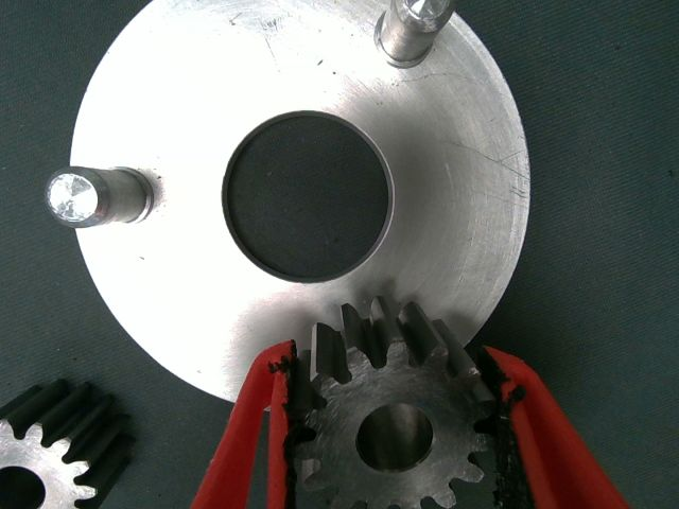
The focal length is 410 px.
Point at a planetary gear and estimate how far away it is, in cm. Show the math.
Position in the image: (393, 425)
Edge pixels: (309, 403), (493, 403)
Size in pixels = 493 − 309 = 184 px
Actual size ≈ 3.6 cm
Depth = focal length × actual size ÷ size in pixels = 410 × 3.6 ÷ 184 = 8.0 cm
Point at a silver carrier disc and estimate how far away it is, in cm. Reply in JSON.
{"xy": [213, 95], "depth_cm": 11.3}
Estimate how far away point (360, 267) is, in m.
0.124
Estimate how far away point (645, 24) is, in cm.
12.5
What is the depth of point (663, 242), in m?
0.136
